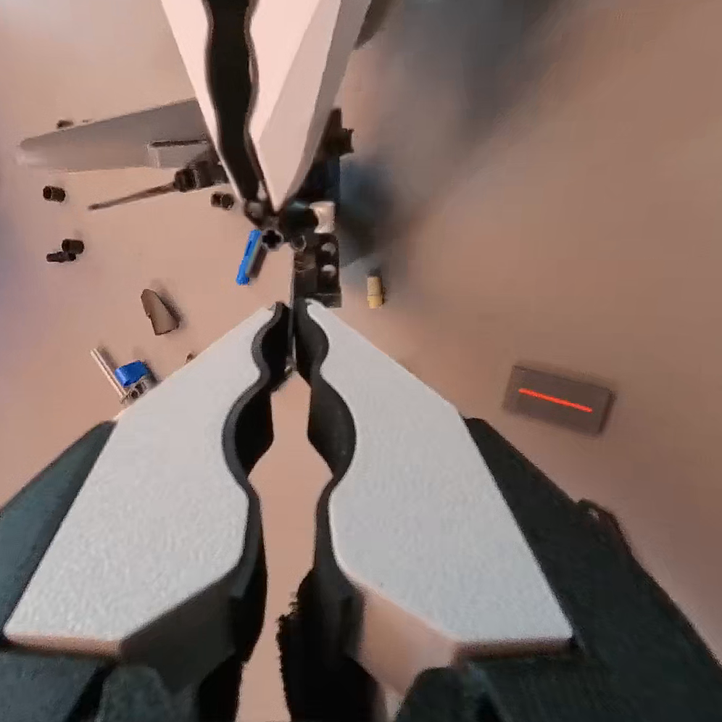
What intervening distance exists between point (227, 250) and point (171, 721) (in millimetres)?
221

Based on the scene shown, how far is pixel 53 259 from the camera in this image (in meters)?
0.284

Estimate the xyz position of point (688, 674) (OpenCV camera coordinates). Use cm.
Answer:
(3.3, 3.3, 6.4)

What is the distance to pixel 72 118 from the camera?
0.275 m

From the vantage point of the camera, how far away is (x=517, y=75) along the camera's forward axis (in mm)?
207

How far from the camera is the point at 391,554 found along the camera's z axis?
0.073 metres

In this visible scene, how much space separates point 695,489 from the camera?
204 mm

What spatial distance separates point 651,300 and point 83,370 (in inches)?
10.13

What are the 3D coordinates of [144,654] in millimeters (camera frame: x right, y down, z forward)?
(-24, 32, 61)

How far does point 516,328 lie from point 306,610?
155 millimetres

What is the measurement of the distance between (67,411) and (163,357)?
0.246 feet

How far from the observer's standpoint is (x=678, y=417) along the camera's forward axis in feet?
0.667

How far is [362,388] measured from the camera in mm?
102

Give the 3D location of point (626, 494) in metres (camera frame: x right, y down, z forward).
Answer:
(0.088, 0.046, 0.211)

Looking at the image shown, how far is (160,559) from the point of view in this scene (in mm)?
69

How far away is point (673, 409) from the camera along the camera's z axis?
204 mm
